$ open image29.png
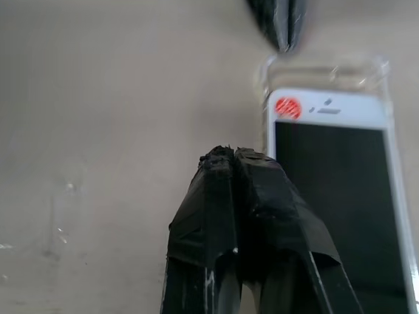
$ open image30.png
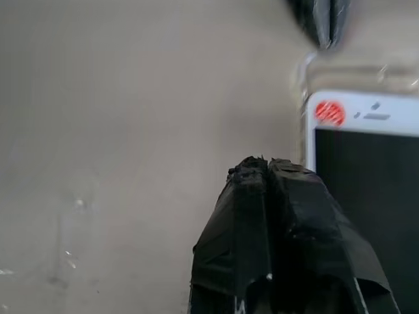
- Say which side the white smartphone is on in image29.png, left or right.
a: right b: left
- a
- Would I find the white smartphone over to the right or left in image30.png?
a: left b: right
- b
